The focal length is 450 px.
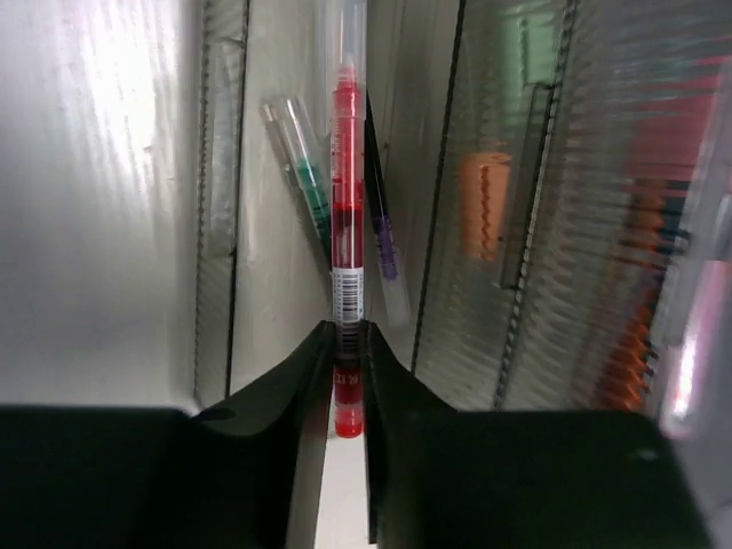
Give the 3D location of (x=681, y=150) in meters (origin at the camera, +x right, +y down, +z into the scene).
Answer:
(0.079, -0.033, 0.111)

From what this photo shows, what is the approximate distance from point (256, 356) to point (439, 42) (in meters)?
0.191

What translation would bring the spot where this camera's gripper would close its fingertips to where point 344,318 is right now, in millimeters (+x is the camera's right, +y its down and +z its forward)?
(0, -5, -11)

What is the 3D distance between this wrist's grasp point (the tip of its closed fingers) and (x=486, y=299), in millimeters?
56

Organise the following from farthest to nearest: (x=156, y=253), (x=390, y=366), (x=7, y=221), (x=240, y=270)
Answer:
(x=240, y=270)
(x=156, y=253)
(x=7, y=221)
(x=390, y=366)

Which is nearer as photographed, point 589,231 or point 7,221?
point 589,231

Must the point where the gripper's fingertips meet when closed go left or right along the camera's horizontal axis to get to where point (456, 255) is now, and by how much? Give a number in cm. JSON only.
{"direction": "right", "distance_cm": 4.3}

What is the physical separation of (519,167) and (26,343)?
0.196 m

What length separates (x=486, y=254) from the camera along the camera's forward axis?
0.168 metres

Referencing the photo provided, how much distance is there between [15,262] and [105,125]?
6.1 cm

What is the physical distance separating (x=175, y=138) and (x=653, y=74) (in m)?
0.167

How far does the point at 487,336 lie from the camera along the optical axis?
6.64 inches

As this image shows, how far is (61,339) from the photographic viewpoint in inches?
7.01

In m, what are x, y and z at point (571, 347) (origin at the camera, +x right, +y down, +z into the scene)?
(0.063, 0.020, 0.138)

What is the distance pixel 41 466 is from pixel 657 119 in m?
0.140

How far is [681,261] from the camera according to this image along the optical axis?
0.113 m

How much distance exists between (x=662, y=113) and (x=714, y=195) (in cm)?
2.4

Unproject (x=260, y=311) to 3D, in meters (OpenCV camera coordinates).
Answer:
(-0.053, 0.015, 0.223)

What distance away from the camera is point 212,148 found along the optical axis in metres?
0.191

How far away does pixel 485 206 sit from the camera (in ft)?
0.550

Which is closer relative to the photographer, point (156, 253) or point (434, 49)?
point (156, 253)

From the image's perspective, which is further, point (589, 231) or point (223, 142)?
point (223, 142)

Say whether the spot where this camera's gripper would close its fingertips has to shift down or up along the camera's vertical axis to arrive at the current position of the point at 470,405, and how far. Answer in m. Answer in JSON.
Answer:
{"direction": "down", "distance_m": 0.033}

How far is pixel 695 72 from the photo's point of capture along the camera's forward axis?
0.354 ft

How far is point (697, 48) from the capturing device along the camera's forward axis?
0.107 metres

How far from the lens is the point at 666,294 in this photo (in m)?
0.116

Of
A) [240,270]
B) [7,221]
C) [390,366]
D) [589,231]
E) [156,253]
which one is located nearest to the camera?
[390,366]
